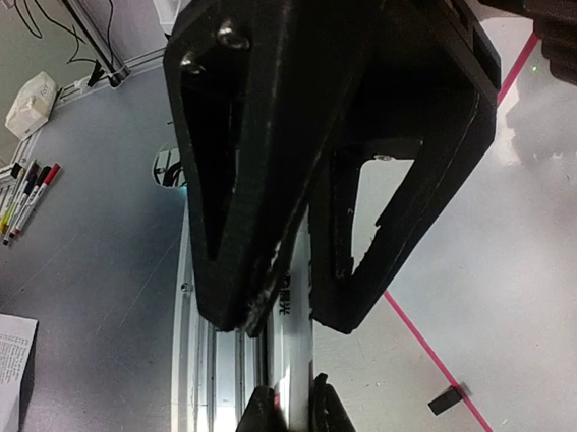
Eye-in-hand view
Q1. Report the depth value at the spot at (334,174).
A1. 11.6 cm

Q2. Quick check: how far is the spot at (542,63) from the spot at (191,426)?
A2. 39.6 cm

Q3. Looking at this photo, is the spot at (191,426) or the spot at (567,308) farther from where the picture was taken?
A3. the spot at (191,426)

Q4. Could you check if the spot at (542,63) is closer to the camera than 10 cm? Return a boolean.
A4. false

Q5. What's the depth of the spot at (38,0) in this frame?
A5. 46.3 cm

